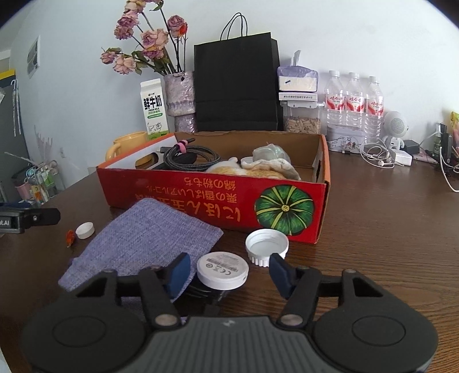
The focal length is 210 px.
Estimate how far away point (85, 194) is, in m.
0.392
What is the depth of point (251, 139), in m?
0.408
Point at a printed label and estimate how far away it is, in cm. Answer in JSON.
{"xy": [222, 271], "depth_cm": 15.4}
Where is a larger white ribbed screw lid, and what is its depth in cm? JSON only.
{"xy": [267, 247], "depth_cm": 20.0}
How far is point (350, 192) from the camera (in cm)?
30.7
